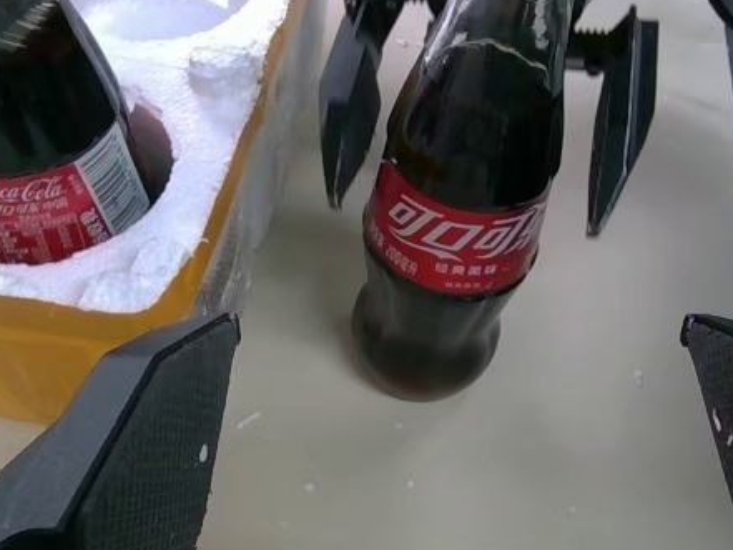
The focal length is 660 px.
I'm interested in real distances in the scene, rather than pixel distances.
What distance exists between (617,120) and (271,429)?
153mm

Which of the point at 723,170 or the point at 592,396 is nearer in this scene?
the point at 592,396

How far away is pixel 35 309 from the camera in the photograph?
0.499ft

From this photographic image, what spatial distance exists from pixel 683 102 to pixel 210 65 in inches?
11.11

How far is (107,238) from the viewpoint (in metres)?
0.174

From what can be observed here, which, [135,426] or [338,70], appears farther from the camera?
[338,70]

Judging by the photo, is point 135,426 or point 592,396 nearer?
point 135,426

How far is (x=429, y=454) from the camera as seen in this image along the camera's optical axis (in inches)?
9.27

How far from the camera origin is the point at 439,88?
0.158 meters

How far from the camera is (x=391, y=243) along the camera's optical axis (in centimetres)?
18.5

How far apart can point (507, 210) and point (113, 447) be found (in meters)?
0.124

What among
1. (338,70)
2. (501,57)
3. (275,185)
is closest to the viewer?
(501,57)

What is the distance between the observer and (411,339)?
0.219m

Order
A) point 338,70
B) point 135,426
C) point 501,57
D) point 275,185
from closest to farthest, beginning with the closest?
point 135,426, point 501,57, point 338,70, point 275,185

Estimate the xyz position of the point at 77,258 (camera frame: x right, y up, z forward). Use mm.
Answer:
(-69, 4, 160)

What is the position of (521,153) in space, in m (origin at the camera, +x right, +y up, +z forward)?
(0.038, 0.030, 0.160)

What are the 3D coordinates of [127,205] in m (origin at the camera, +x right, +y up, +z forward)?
(-0.063, 0.018, 0.176)

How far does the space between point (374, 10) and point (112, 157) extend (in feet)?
0.330

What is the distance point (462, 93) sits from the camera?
15.4cm

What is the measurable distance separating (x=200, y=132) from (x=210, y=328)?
4.16 inches

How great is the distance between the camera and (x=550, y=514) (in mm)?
227

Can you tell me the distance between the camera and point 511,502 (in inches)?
8.99

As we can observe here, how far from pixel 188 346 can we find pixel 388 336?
14.6 cm
